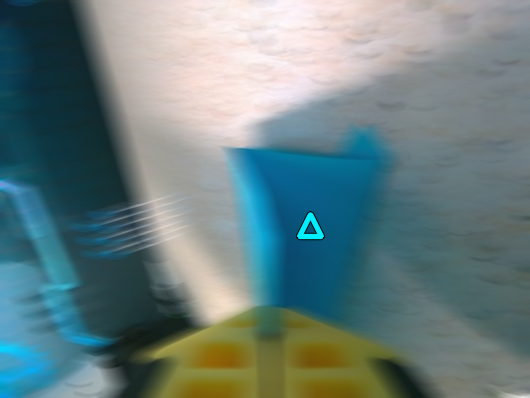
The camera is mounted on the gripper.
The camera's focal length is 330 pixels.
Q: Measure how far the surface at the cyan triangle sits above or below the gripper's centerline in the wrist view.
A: Up: 1.7 centimetres.
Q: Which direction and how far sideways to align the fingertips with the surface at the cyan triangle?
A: Right: 1.4 centimetres.
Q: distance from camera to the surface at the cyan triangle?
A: 10.9 centimetres.
